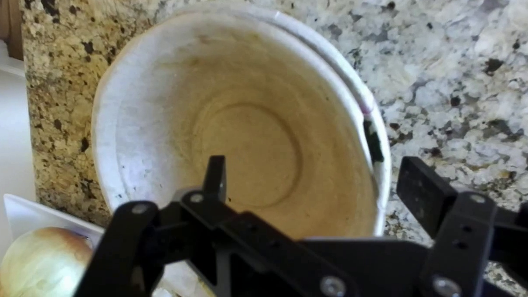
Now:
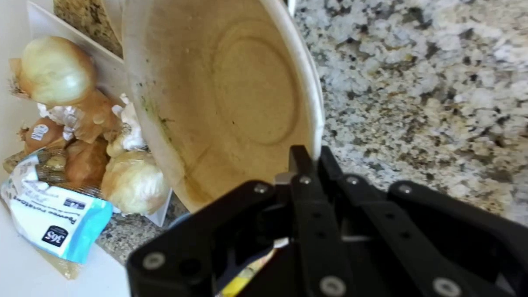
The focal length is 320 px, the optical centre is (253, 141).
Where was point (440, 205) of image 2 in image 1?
on the gripper
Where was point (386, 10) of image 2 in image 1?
[456, 128]
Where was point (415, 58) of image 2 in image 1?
[510, 173]
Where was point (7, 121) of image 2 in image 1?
out of view
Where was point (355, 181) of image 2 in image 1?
on the gripper
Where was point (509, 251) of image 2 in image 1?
on the gripper
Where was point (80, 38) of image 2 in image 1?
[72, 223]
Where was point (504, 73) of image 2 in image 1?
out of view
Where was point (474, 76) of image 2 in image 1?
out of view
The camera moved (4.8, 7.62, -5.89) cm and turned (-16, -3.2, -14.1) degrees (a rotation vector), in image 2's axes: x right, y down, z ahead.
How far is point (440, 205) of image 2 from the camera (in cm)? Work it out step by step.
Match in image 1: it moves with the camera, so can't triangulate
Depth by eye ≈ 11.0 cm
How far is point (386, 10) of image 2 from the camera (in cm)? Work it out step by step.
Match in image 1: (456, 128)
Lens distortion: small
With the camera's turn undone = (456, 128) rotated by (16, 3.2, 14.1) degrees = (497, 91)
Parallax in x = 497 − 386 = 111 px
Pixels from centre = 497 − 253 = 244 px
Depth = (focal length × move right − pixels from centre × move ahead) ÷ parallax = (320 × 4.8 − 244 × (-5.89)) ÷ 111 = (1536 − (-1437.16)) ÷ 111 = 2973.16 ÷ 111 = 26.8 cm
